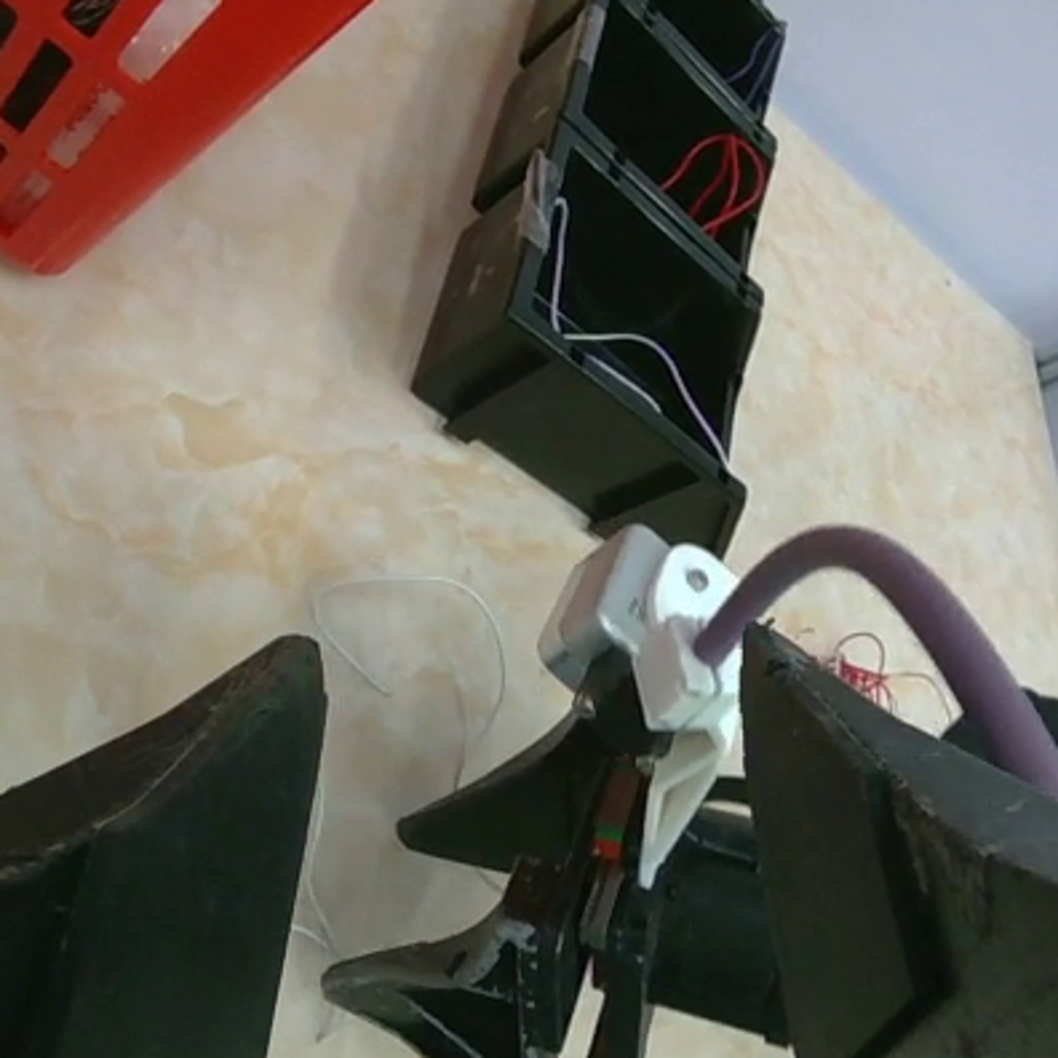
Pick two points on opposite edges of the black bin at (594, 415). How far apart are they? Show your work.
Actual size ≈ 13.2 cm
Edges: (535, 477), (693, 246)
Size in pixels = √((693 − 535)² + (477 − 246)²) = 280 px
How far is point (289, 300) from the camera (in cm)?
42.0
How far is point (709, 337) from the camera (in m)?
0.533
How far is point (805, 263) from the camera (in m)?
0.739
